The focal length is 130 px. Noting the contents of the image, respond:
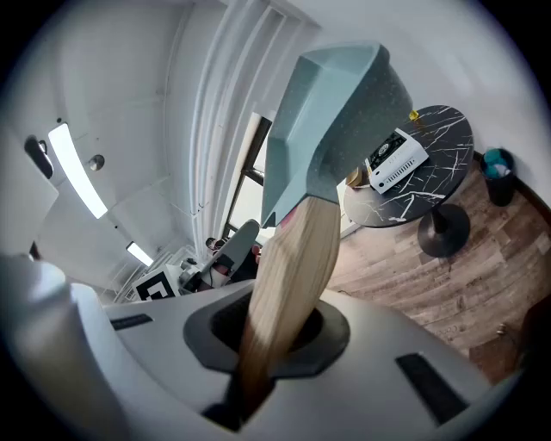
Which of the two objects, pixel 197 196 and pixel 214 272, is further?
pixel 197 196

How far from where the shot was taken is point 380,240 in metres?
1.10

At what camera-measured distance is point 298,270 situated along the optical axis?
54mm

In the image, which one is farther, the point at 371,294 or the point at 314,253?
the point at 371,294

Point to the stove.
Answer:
[393,161]

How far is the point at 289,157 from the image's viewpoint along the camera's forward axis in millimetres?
186

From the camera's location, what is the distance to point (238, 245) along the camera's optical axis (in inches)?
6.59

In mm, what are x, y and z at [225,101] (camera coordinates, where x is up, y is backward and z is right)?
(1130, -969, -465)

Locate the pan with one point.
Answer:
(336, 120)

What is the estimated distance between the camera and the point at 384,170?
1.386ft

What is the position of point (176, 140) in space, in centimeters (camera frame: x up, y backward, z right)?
(118.6, -155.8, -149.4)

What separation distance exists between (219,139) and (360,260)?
2103 millimetres

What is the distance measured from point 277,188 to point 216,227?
315.5 cm

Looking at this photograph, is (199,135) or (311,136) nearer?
(311,136)

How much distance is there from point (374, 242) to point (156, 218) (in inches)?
159.14

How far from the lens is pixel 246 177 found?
2120 millimetres

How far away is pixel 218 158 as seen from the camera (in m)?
1.60

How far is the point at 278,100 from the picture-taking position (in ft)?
3.30

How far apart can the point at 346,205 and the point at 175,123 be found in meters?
2.36
